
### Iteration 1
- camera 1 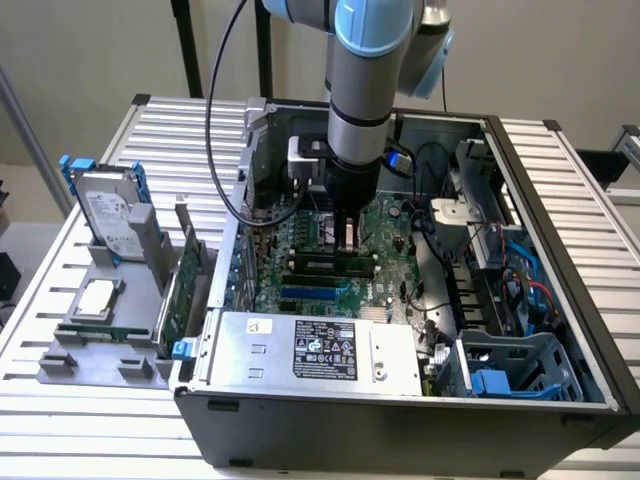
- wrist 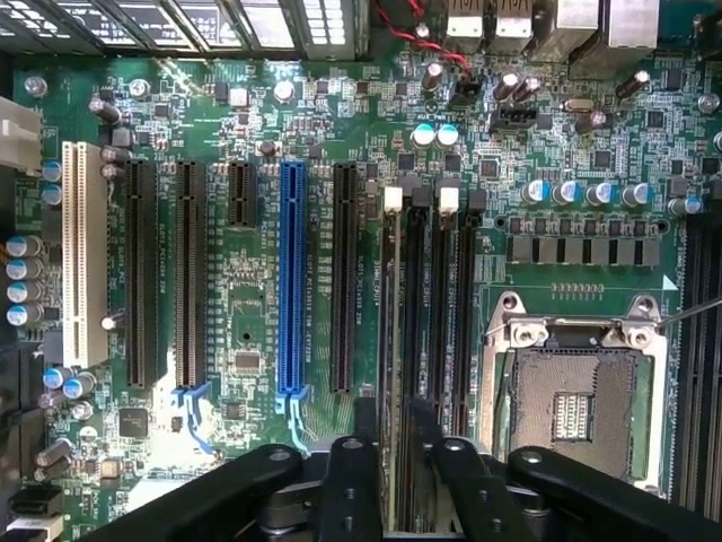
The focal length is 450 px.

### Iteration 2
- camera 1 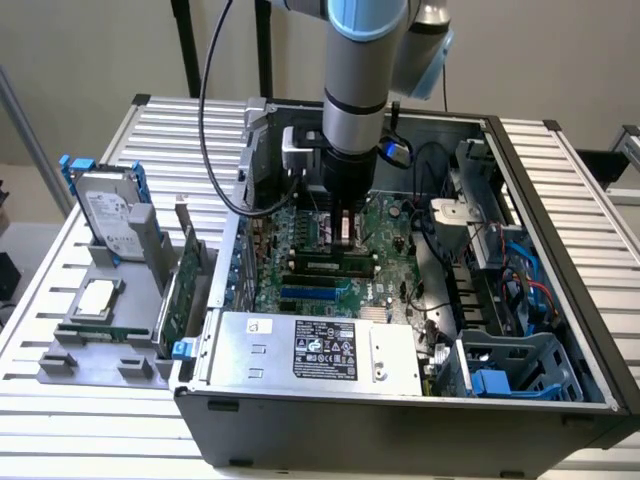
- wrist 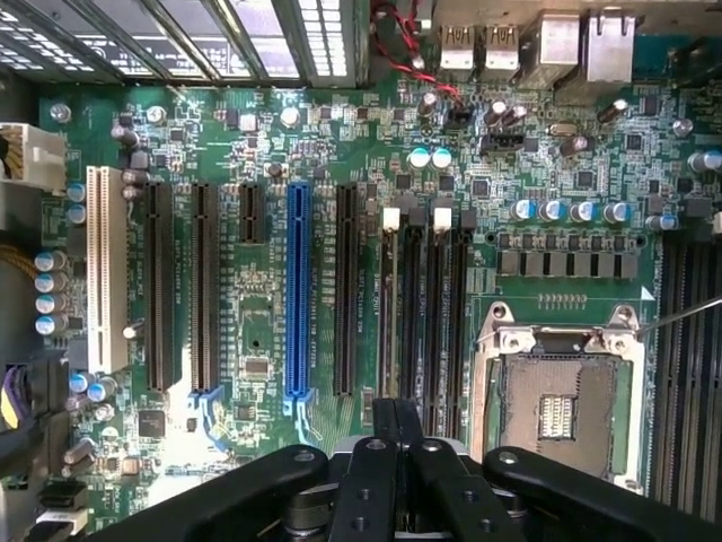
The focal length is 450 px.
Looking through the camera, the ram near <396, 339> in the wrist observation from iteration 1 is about 0.181m away.
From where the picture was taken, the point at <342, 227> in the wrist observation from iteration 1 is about 0.177m away.
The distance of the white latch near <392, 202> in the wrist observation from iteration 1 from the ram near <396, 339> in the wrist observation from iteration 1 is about 0.056m.
